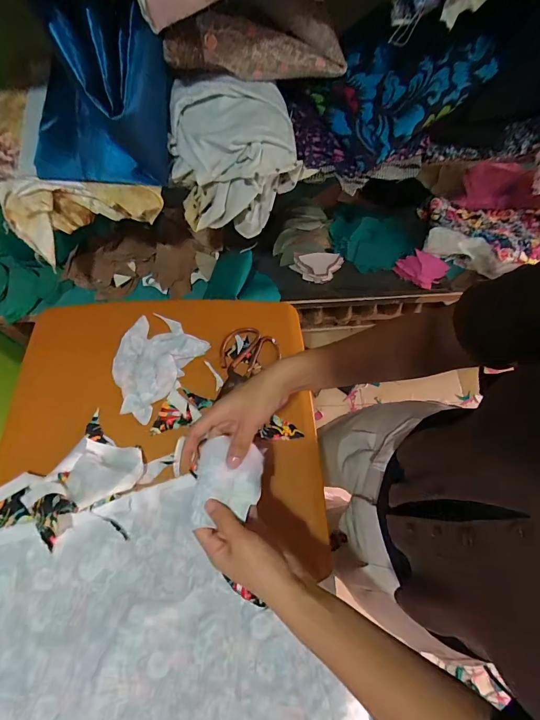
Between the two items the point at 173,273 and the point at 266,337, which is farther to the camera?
the point at 173,273

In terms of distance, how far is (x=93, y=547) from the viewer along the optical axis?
49.0 cm

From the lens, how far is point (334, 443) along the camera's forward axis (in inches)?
28.01

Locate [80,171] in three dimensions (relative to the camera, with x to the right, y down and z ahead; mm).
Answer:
(-265, -263, 497)

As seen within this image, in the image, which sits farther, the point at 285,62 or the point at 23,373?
the point at 23,373

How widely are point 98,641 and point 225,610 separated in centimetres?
15.9

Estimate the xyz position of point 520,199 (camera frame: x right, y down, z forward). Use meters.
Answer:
(0.605, -0.387, 0.861)

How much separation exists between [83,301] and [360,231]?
2.021 ft

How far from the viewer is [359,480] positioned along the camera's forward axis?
533 millimetres

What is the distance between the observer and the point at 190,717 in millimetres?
424

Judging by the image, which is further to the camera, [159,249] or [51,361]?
[159,249]

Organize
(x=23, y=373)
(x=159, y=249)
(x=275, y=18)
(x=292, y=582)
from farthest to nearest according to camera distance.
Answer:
(x=159, y=249), (x=23, y=373), (x=275, y=18), (x=292, y=582)

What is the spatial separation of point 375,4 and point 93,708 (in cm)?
98.8

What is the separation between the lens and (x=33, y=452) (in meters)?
0.695

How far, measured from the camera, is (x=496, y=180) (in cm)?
84.0

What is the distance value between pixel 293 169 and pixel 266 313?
23.6 cm

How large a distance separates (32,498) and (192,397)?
25.8cm

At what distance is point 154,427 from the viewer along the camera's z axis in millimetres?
562

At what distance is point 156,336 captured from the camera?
0.619 metres

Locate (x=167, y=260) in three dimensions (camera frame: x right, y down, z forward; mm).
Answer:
(-223, -218, 778)

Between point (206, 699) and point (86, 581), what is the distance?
8.24 inches

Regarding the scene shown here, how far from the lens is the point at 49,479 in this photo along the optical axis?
507 millimetres

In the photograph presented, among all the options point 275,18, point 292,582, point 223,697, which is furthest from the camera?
point 275,18
